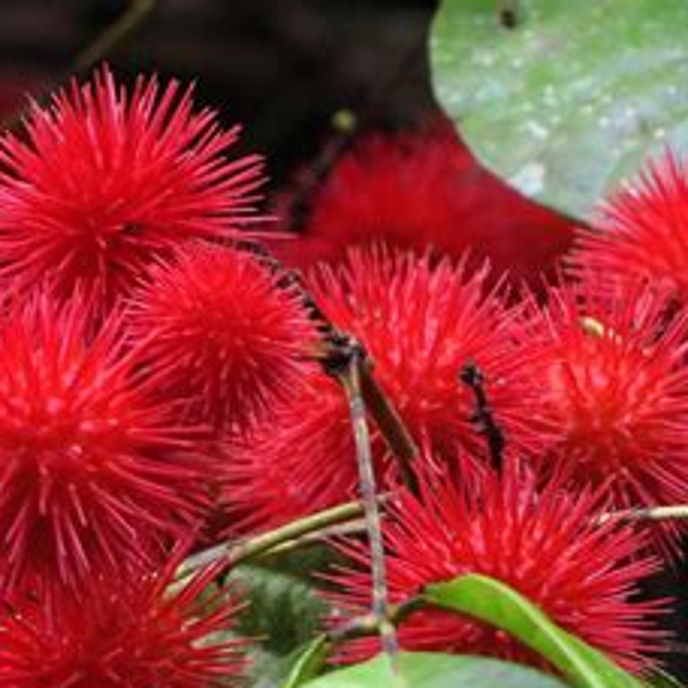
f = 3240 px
Input: How far is the spiny red fruit pod at pixel [25, 454] from where the picture was taken? Roughly is fine.
Output: Somewhere near 44 centimetres.
Input: Depth to the spot at pixel [568, 423], please. Roughly is fine.
Output: It's 48 centimetres away.
Input: Calculate the distance from the spiny red fruit pod at pixel [25, 454] to the twig at pixel [369, 502]. Roughly is fine.
Output: Somewhere around 5 centimetres.
Input: Tell me the distance from the viewpoint to the twig at pixel [369, 502]. Roughly is fine.
Output: It's 44 centimetres away.
